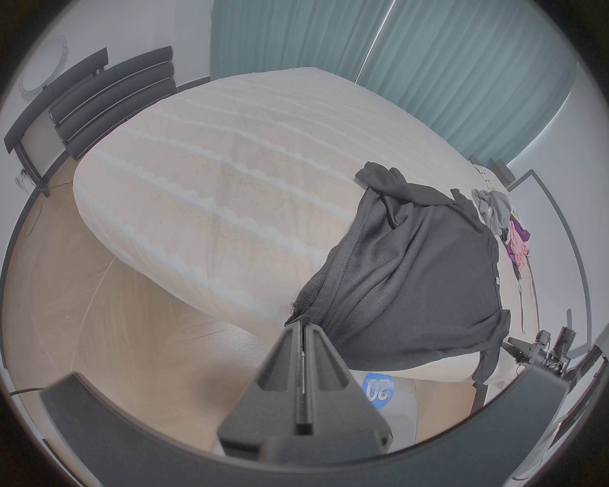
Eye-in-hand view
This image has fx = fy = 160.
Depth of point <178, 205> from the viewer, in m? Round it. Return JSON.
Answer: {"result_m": 0.17}
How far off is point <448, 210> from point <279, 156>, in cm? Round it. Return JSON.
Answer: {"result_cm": 41}
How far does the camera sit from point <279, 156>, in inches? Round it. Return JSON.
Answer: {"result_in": 10}
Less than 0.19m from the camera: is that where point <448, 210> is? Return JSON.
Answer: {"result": false}
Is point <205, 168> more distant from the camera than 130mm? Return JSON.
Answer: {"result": true}
